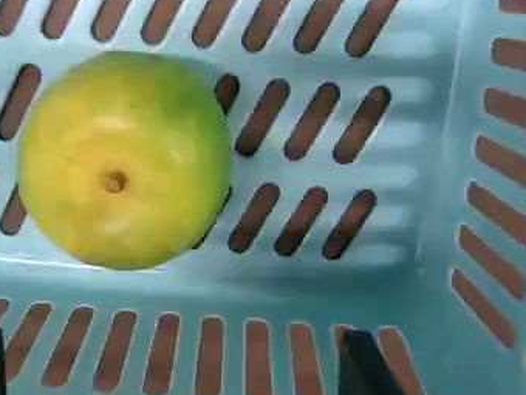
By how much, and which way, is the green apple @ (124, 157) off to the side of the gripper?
Should be 2cm to the left.
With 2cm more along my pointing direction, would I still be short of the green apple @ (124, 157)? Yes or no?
yes
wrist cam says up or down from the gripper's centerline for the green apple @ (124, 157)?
Go up.
